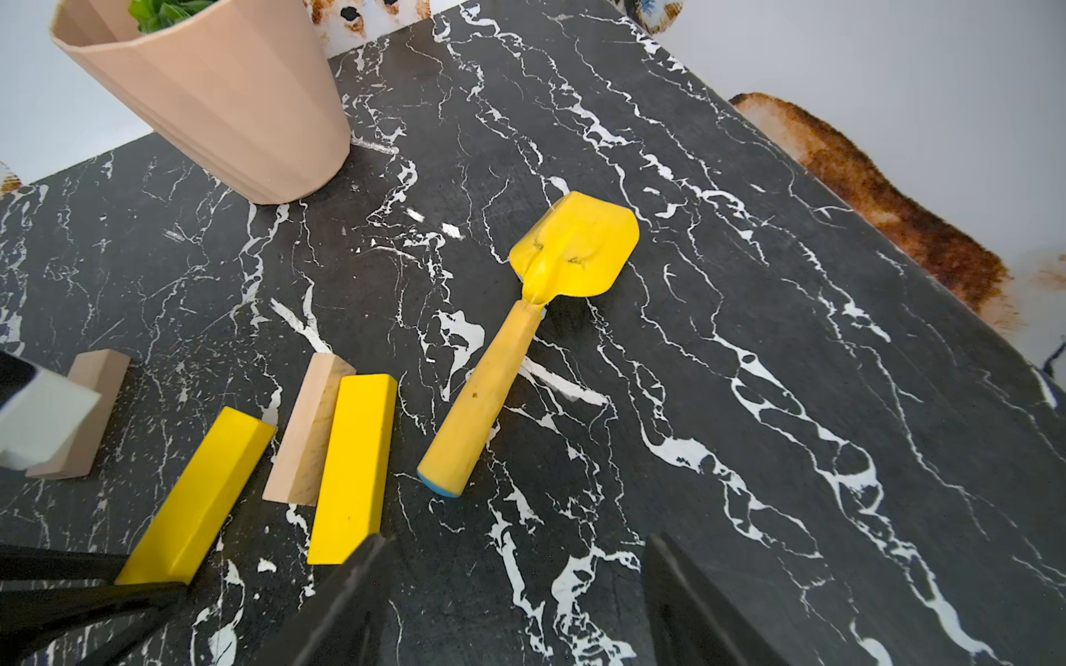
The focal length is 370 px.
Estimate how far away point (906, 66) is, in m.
0.234
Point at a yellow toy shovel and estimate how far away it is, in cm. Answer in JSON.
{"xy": [518, 346], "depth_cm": 20.0}
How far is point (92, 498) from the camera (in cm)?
22.6
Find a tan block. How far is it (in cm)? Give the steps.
Location: (310, 429)
Endpoints: (288, 423), (329, 435)
Span in the image = sqrt((329 - 288)**2 + (435 - 423)**2) = 43 px
Actual span ~ 2.2 cm
Distance = focal length * actual span / span in the image = 370 * 2.2 / 43 = 18.9 cm
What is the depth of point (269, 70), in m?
0.229
